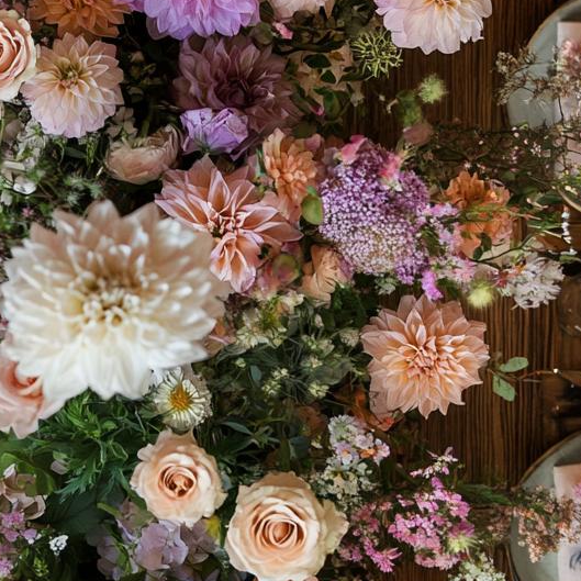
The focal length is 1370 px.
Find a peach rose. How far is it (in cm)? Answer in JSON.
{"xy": [282, 531], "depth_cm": 83.4}
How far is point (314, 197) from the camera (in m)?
0.88
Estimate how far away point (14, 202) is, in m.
0.90
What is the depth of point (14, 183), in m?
0.88
